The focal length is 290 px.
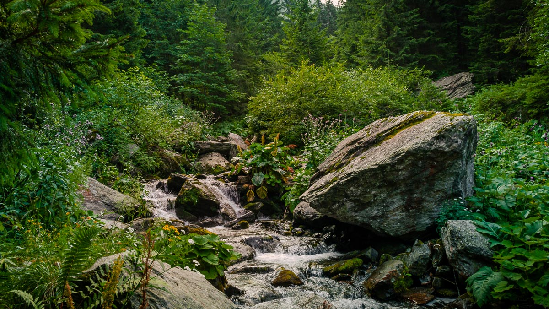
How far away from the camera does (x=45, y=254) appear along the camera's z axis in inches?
89.3

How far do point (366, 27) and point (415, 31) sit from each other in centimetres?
362

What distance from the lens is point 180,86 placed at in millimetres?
18094

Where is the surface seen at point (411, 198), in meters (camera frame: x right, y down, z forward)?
(2.34, 0.75, 4.98)

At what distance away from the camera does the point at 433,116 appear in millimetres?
5340

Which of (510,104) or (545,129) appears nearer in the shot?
(545,129)

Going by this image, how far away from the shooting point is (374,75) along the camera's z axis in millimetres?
16234

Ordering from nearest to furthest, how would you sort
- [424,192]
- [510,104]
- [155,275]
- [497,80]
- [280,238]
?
[155,275], [424,192], [280,238], [510,104], [497,80]

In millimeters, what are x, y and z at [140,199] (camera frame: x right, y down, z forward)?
(-2970, 1002, 6430)

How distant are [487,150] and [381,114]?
270 inches

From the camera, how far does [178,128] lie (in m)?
12.6

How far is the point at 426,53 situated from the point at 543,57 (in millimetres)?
12963

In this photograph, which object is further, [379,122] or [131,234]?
[379,122]

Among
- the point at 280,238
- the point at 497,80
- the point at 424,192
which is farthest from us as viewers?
the point at 497,80

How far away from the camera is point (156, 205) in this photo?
8055mm

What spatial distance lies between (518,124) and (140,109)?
39.3 feet

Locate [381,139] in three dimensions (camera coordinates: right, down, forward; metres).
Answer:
(2.18, -0.30, 5.91)

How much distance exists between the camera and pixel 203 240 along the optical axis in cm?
372

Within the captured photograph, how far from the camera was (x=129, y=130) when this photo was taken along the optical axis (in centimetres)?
932

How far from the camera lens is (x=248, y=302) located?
4008 mm

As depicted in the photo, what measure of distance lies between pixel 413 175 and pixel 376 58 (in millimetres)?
17203

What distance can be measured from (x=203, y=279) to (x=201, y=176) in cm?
762
